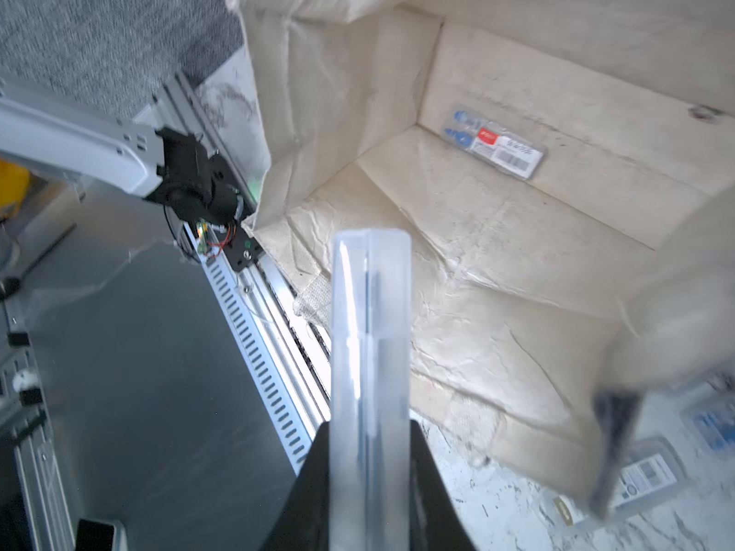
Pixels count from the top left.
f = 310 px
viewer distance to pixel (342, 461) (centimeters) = 7
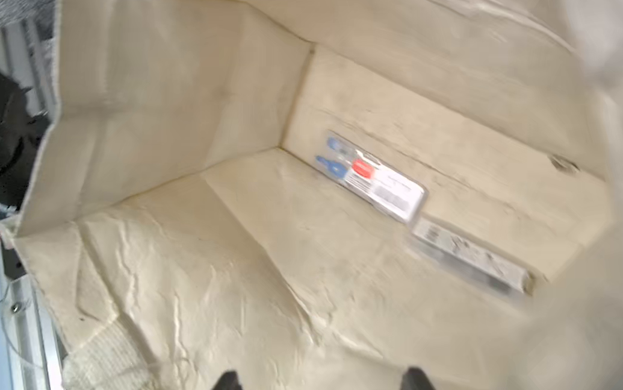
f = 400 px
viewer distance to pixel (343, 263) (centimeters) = 36
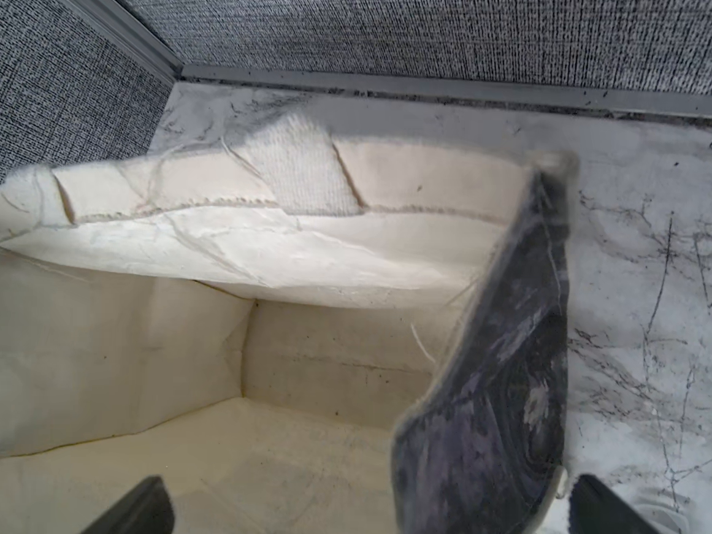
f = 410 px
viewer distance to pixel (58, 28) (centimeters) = 56
